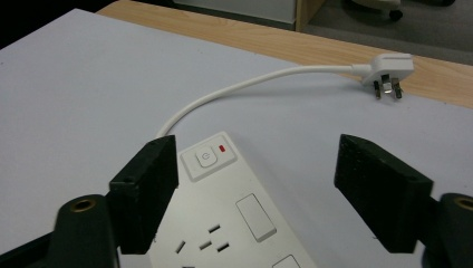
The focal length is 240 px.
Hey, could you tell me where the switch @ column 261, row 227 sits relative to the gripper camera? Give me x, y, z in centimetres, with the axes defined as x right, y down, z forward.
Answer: (1.6, 5.7, 14.8)
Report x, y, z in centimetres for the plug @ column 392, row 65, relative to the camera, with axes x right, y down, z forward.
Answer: (14.1, -6.2, 21.6)
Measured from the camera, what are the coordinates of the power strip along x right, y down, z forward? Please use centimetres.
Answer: (-0.6, 5.9, 15.2)
